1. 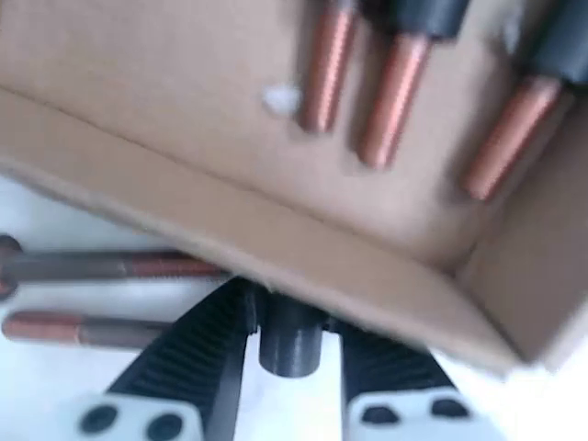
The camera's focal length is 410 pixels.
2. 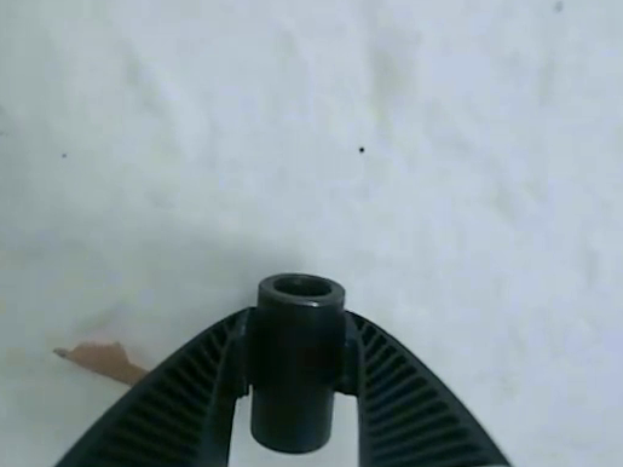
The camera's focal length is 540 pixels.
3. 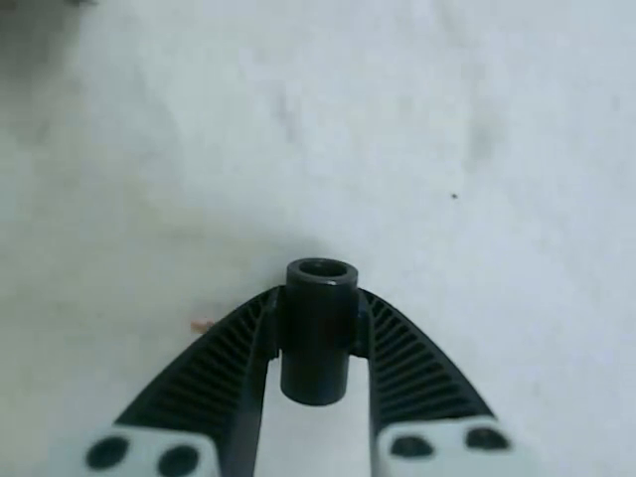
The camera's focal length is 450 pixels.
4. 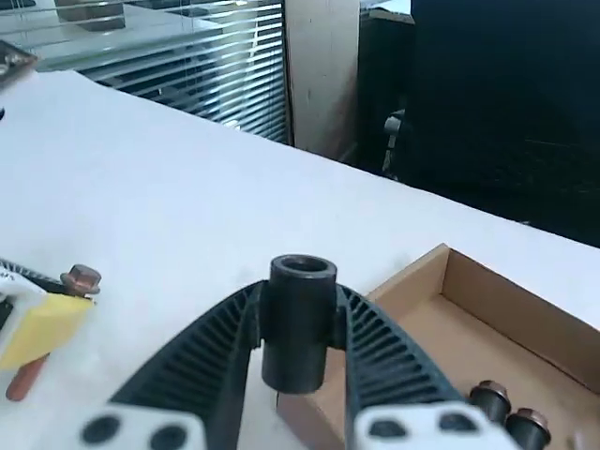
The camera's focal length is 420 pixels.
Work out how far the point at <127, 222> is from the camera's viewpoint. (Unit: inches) The z-distance from the camera to the point at <127, 222> is 14.8 inches.
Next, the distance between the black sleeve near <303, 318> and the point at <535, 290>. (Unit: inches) The estimated distance from the point at <535, 290> to the black sleeve near <303, 318> is 11.4 inches.
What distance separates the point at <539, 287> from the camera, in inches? From the lens, the point at <539, 287> is about 13.6 inches away.
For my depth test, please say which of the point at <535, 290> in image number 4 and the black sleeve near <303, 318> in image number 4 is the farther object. Of the point at <535, 290> in image number 4 and the black sleeve near <303, 318> in image number 4, the camera is farther from the point at <535, 290> in image number 4.
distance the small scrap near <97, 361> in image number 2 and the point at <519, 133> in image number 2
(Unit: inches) The point at <519, 133> in image number 2 lies at a distance from the small scrap near <97, 361> in image number 2 of about 4.8 inches.
